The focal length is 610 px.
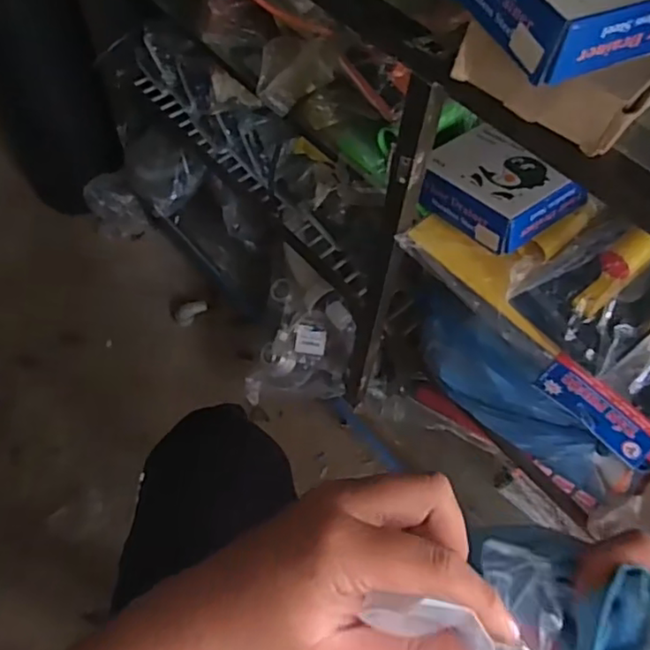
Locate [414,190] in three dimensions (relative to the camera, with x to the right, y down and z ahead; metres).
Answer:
(0.090, -0.138, 0.604)

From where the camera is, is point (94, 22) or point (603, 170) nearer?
point (603, 170)

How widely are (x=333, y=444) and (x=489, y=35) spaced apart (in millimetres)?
1011

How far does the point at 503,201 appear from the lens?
1.978ft

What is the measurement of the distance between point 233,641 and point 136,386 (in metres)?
1.097

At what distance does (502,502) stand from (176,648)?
0.863m

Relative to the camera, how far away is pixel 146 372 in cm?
133.0

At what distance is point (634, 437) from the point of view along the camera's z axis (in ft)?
1.843

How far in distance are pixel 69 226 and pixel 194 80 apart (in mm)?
584

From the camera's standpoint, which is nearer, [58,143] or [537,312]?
[537,312]

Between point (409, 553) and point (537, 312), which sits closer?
point (409, 553)

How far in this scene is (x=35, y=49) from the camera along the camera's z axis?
117.3cm

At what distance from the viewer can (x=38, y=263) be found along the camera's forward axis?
1.394m

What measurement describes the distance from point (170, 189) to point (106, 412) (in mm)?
480

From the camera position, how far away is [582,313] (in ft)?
1.954

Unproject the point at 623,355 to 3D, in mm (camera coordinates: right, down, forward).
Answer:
(281, 25, 585)

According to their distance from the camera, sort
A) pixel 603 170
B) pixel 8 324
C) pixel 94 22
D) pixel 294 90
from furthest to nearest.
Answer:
pixel 8 324
pixel 94 22
pixel 294 90
pixel 603 170

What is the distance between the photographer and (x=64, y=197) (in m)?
1.399

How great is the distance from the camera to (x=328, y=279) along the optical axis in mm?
976

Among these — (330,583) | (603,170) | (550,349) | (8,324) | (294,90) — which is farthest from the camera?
(8,324)

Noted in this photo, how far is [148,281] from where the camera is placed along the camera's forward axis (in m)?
1.479

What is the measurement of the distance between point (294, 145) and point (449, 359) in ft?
1.398

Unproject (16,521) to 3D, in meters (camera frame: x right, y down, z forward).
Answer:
(-0.526, 0.326, 1.093)
